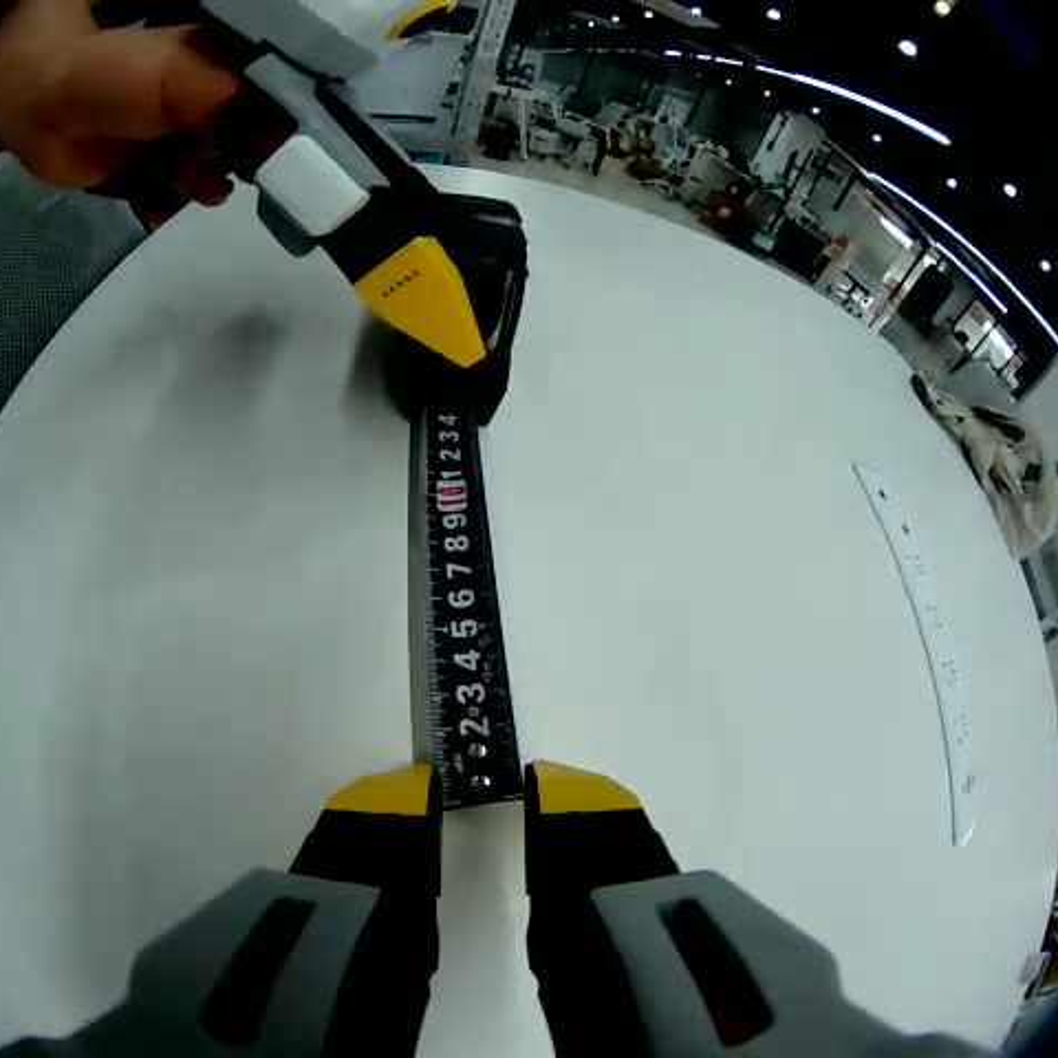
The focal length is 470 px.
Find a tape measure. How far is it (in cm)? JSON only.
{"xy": [466, 662], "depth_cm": 12.7}
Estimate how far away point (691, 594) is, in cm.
18.1
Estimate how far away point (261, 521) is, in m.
0.157
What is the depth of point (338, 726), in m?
0.129
